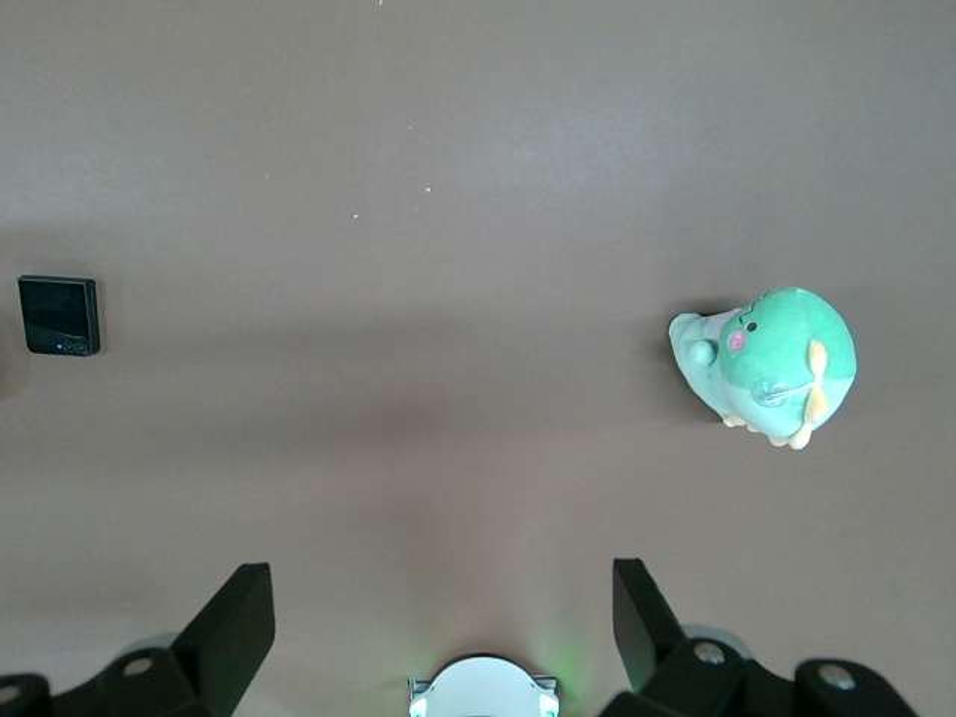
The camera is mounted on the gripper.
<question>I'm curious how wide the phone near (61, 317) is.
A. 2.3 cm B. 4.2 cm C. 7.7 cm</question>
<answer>C</answer>
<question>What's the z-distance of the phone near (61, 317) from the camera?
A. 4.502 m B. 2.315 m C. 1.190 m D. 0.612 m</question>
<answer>D</answer>
